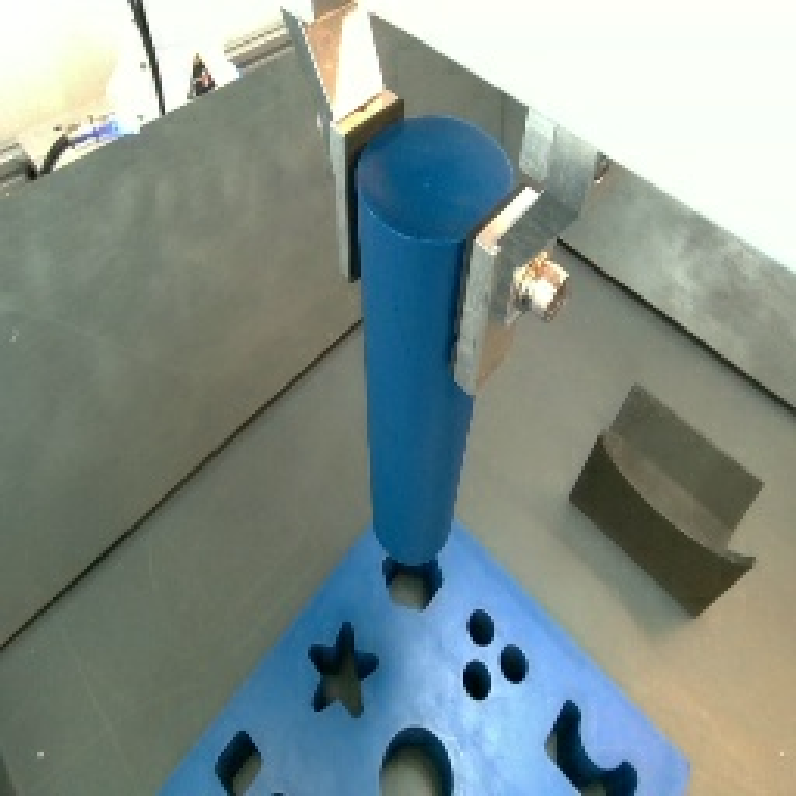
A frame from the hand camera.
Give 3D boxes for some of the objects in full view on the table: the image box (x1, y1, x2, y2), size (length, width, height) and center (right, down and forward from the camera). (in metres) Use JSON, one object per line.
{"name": "dark gray curved block", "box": [569, 386, 762, 616], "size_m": [0.121, 0.114, 0.065], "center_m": [0.235, 0.055, 0.421]}

